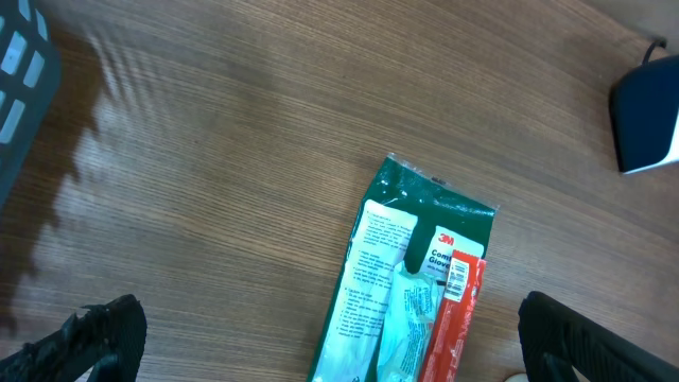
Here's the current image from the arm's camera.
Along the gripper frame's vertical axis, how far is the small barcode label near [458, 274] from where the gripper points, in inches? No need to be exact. down 4 inches
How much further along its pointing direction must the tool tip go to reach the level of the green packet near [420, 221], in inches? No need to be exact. 8 inches
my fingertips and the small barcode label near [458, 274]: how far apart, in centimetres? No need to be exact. 21 centimetres
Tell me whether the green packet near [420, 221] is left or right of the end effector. right
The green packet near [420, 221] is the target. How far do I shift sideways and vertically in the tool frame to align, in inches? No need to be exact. right 3 inches, down 4 inches
